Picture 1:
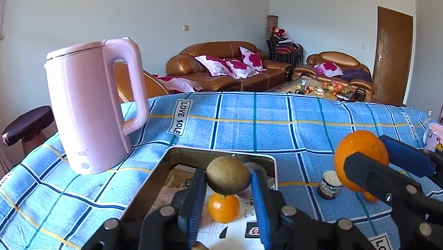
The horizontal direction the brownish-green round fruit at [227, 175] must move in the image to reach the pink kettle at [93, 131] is left.
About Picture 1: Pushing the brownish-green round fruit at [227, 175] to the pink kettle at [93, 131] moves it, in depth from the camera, farther
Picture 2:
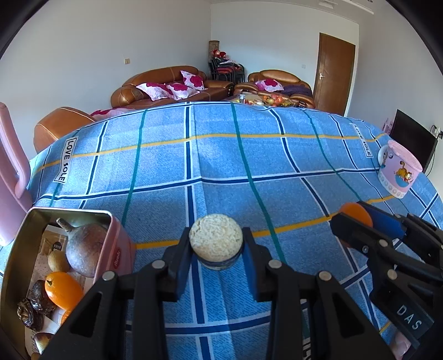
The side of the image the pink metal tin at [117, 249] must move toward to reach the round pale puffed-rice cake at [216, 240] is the right.
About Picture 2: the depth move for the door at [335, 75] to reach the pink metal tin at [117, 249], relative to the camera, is closer
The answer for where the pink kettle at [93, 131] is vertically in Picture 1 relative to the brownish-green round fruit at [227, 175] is up.
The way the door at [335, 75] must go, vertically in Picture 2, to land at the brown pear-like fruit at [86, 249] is down.
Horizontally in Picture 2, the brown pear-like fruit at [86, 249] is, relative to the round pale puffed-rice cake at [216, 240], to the left.
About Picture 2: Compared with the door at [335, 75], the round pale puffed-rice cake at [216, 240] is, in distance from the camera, closer.
